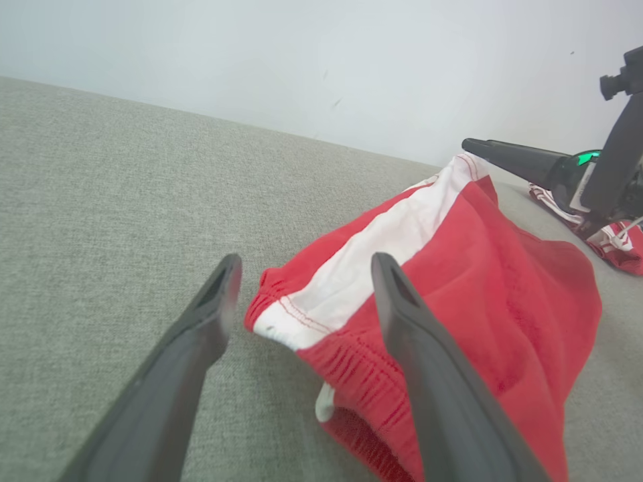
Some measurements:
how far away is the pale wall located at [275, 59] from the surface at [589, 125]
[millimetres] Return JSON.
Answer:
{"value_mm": 687}
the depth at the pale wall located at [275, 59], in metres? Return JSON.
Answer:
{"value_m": 0.445}
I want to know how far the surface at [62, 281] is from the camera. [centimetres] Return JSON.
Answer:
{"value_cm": 13.1}
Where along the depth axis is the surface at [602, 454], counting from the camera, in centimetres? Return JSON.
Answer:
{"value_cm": 18.6}
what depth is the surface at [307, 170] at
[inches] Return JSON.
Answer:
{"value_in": 11.2}
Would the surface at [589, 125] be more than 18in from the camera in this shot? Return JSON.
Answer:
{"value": true}
